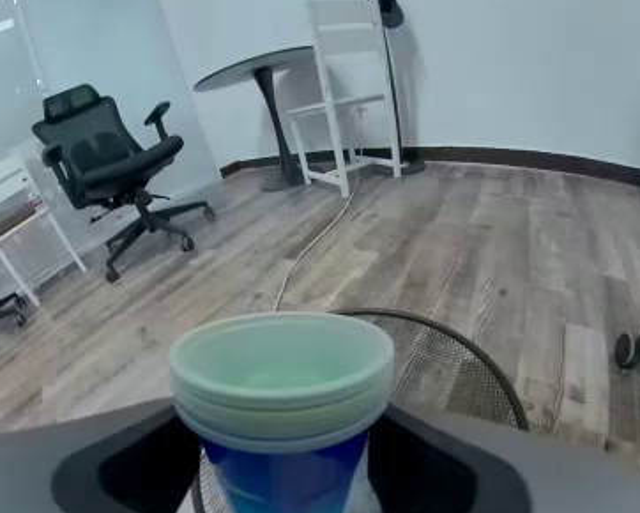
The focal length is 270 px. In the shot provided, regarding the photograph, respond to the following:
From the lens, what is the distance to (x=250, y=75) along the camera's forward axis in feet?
4.555

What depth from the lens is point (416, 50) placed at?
120.4cm

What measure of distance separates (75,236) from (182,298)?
4.682 ft

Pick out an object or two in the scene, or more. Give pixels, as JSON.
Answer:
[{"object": "round black mesh trash bin", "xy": [465, 377]}]

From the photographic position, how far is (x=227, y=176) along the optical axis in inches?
94.91

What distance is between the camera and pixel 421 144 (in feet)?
4.926

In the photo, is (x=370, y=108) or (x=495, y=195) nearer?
(x=495, y=195)

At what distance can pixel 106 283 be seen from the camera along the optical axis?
99.9cm

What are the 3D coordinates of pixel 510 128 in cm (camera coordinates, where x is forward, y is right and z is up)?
(117.8, 98.6, 65.9)

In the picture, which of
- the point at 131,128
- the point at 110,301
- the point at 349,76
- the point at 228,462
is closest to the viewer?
the point at 228,462

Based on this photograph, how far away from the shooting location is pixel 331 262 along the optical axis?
0.822 metres

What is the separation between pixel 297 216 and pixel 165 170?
4.834 feet

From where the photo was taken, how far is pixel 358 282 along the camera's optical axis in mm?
714

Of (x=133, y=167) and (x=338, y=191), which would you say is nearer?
(x=133, y=167)

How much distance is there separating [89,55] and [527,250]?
2637 mm

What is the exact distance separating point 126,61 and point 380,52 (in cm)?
182.8

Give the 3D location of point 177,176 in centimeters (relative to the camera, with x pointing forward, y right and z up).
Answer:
(203.6, -119.9, 70.7)

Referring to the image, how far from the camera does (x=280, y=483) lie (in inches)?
2.26
